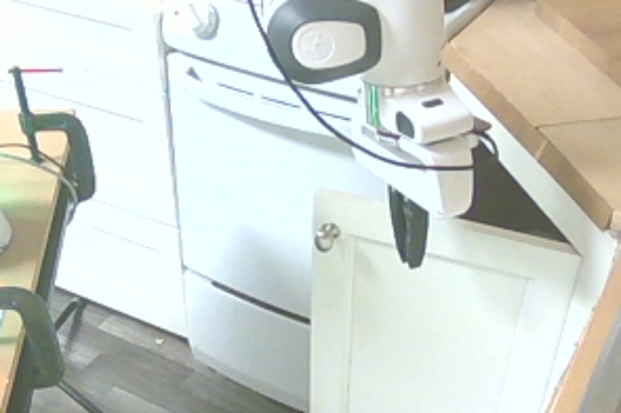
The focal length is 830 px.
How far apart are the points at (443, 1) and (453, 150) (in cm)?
14.4
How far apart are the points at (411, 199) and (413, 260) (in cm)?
8.6
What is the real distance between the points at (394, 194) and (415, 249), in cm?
6.7
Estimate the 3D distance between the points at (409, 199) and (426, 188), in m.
0.060
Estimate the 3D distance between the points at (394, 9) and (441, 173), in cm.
16.1
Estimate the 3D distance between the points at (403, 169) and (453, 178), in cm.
7.8
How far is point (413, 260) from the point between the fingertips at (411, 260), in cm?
1.1
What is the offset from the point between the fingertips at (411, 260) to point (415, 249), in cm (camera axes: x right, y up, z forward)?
0.3, 1.2, -2.0
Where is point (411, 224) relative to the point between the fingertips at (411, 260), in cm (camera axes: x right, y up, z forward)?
-0.4, 3.9, -4.5
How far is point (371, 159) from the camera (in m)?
0.938
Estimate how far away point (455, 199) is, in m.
0.819
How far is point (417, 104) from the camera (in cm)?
81.1
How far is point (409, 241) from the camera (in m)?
0.924
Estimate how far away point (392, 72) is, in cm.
81.0
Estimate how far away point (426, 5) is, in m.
0.781
